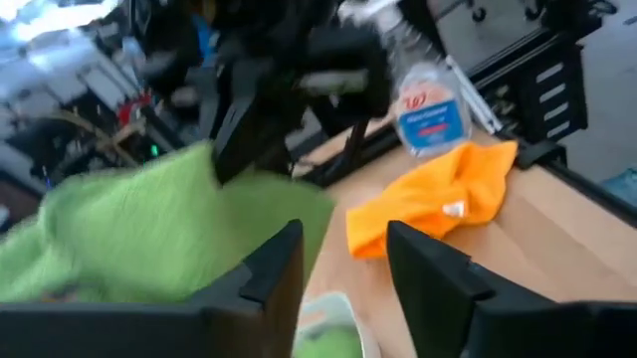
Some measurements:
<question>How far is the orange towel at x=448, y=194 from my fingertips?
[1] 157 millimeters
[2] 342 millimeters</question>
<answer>2</answer>
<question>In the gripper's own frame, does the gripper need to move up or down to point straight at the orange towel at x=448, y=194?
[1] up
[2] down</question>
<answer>2</answer>
